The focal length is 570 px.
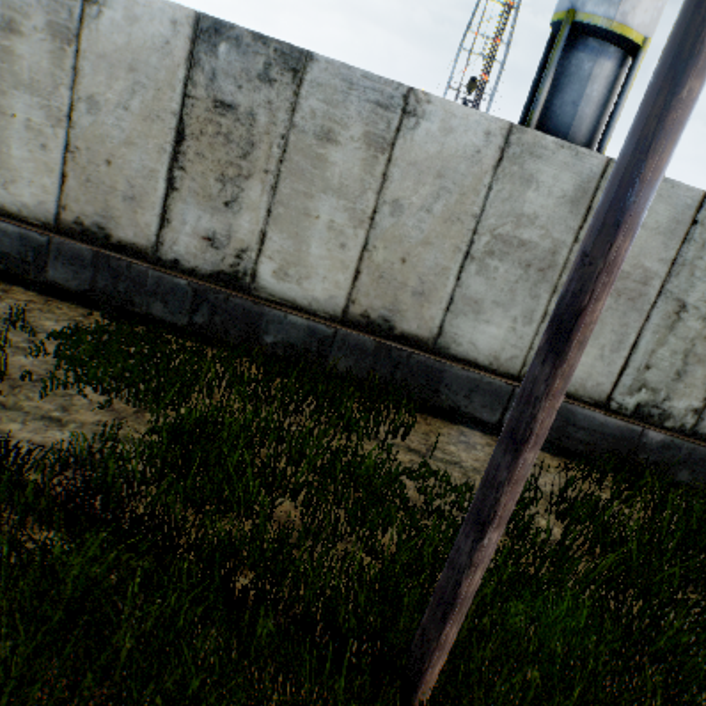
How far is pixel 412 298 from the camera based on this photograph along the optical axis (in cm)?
709

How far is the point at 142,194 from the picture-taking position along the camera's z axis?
23.4 ft

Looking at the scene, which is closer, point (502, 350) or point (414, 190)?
point (414, 190)

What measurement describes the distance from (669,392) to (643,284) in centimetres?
153

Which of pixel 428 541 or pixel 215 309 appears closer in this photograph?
pixel 428 541

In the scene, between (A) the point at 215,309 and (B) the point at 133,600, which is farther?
(A) the point at 215,309

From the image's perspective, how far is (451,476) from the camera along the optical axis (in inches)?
250

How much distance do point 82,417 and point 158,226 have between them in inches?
107

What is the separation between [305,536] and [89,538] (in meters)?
1.59

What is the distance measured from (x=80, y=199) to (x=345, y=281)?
334 cm

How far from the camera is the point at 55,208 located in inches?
290

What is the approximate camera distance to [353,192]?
676cm

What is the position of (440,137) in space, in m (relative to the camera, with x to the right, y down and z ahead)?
(1.03, -2.50, 6.40)

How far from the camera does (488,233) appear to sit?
6678 mm

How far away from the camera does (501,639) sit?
161 inches

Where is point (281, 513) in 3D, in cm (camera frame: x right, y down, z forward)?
(-59, 138, 506)

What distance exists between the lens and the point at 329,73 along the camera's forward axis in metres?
6.36

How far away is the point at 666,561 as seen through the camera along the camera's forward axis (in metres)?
5.21

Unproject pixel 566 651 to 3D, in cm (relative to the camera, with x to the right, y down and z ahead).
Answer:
(164, 228, 426)

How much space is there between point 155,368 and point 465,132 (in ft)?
14.4

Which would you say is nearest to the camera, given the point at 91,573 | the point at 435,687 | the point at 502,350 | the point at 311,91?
the point at 435,687

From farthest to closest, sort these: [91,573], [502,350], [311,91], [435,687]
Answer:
[502,350] > [311,91] > [91,573] > [435,687]

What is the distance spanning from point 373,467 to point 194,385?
6.77 feet
